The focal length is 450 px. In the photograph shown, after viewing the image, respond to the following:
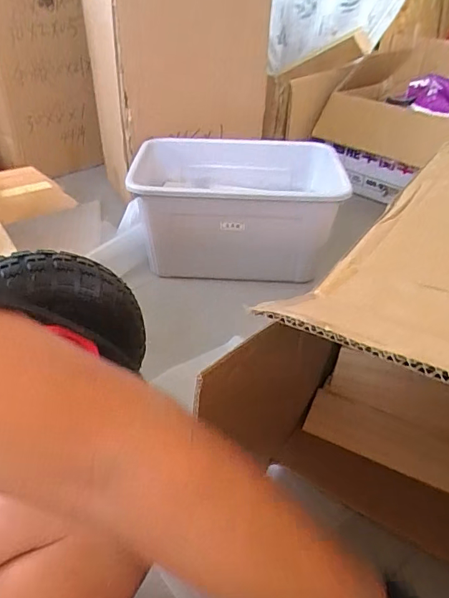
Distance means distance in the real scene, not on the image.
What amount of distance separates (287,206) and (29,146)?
0.855 meters

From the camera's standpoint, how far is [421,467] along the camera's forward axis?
0.550 m

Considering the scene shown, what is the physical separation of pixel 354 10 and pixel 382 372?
1282 millimetres

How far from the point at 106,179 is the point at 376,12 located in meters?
0.842

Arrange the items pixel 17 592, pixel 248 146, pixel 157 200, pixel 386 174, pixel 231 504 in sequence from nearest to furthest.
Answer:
pixel 231 504, pixel 17 592, pixel 157 200, pixel 248 146, pixel 386 174

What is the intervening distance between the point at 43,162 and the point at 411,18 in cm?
110.4

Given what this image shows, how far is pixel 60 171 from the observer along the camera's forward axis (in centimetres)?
132.4

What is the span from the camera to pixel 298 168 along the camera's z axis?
38.71 inches

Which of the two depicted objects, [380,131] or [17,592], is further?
[380,131]

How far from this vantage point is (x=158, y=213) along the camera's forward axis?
0.803 metres

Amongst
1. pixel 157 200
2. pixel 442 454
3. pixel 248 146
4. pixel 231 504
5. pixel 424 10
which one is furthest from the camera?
pixel 424 10

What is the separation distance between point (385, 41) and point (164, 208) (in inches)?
38.20

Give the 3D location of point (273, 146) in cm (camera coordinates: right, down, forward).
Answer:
(10.0, -31.6, 97.2)

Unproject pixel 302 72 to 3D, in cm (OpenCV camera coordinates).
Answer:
(20.0, -58.3, 122.3)

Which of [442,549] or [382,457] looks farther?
[382,457]

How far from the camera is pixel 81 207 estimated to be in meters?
1.061

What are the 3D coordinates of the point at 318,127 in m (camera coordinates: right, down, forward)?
(0.256, -0.468, 1.287)

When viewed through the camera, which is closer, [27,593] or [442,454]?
[27,593]

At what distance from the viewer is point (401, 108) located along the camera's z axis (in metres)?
1.142

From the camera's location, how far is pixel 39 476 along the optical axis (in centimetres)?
20.0

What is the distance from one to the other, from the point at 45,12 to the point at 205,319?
82.7 centimetres

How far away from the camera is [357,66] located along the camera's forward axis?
47.51 inches

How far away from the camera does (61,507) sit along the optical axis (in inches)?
8.56
